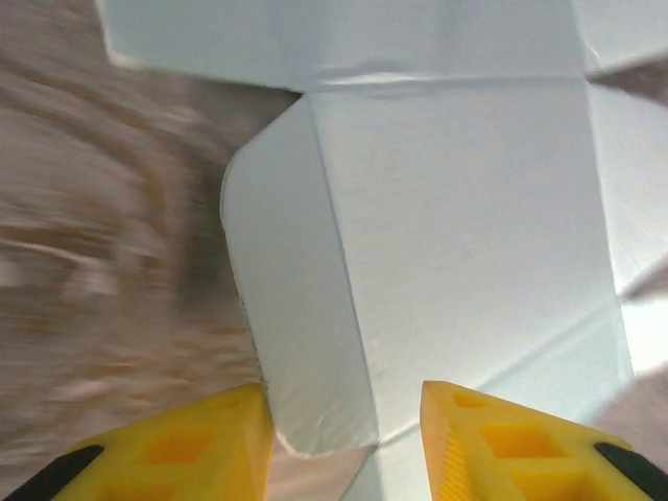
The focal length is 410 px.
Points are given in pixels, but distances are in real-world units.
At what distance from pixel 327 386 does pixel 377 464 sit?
3.2cm

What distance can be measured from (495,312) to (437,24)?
0.345 feet

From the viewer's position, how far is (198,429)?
2.77 inches

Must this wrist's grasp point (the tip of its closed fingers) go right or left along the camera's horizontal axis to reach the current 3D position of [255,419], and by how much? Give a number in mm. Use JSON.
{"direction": "left", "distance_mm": 17}

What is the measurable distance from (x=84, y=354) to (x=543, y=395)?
164 mm

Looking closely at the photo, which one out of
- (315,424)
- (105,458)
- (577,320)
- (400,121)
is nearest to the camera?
(105,458)

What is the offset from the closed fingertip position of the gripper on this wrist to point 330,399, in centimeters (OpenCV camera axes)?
(-0.4, 0.7, 2.3)

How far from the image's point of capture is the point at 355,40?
0.401 feet

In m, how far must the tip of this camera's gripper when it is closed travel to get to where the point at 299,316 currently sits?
0.028

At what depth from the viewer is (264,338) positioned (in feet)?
0.348

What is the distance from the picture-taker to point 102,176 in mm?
88

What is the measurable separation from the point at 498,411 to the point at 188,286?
7.1 centimetres

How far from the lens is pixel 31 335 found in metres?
0.081

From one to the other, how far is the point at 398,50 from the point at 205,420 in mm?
120

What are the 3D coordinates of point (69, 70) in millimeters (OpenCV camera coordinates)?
(-57, -38, 85)

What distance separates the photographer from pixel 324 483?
114 mm

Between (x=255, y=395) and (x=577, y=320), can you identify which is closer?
(x=255, y=395)

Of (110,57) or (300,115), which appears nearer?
(110,57)

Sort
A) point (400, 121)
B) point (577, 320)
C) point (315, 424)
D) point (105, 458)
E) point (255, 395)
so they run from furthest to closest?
point (577, 320) > point (400, 121) > point (315, 424) > point (255, 395) > point (105, 458)

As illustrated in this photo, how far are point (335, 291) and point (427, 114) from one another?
7.0 centimetres

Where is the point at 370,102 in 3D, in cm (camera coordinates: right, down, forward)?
(1.0, -4.7, 12.8)

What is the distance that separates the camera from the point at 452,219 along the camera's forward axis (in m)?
0.144

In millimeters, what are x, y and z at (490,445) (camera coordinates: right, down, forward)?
(26, 33, 69)

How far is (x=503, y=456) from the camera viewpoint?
7.0cm

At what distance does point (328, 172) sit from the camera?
0.120 meters

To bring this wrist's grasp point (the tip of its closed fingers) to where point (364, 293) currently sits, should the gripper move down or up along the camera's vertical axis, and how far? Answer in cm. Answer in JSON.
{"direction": "up", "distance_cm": 2.2}

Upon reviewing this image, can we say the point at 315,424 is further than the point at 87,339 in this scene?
Yes
